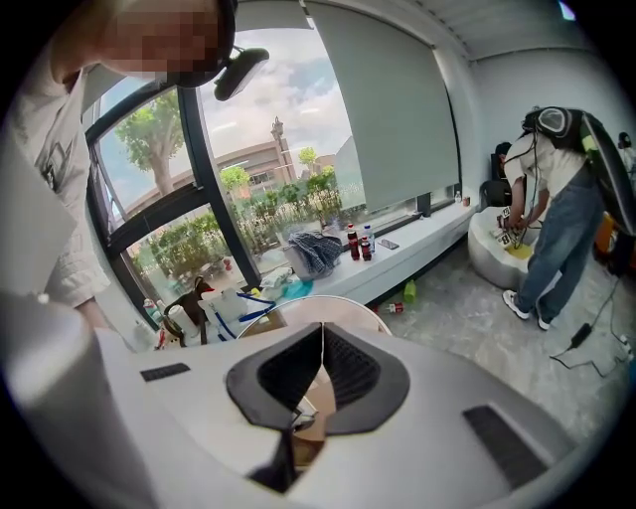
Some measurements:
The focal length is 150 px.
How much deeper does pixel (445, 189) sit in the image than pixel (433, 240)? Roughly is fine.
Roughly 546 mm.
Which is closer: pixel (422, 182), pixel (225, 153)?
Pixel (225, 153) sits closer.
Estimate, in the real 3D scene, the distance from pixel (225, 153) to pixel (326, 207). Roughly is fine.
Roughly 677 mm in a straight line.
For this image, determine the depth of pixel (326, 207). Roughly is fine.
Somewhere near 961 mm.
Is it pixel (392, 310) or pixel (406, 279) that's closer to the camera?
pixel (392, 310)
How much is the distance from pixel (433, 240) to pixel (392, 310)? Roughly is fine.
Around 692 mm, point to point.
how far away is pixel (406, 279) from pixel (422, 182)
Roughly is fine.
Somewhere around 883 mm.
